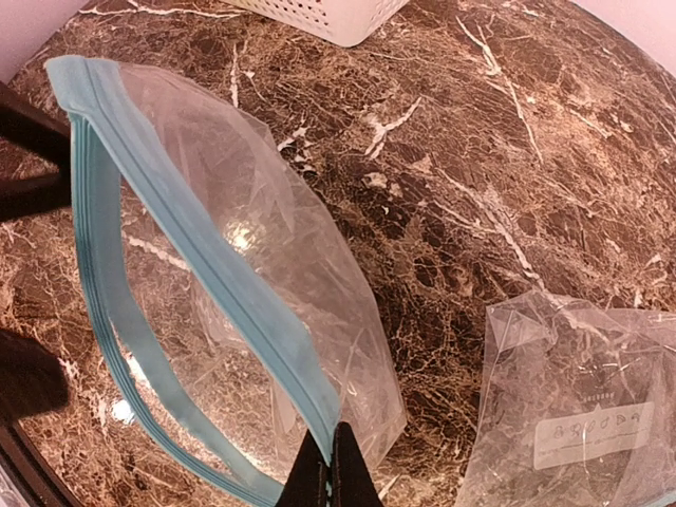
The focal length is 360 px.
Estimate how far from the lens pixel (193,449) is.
Around 8 inches.
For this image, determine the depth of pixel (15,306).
Around 9 inches.
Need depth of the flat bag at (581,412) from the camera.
Around 7 inches.
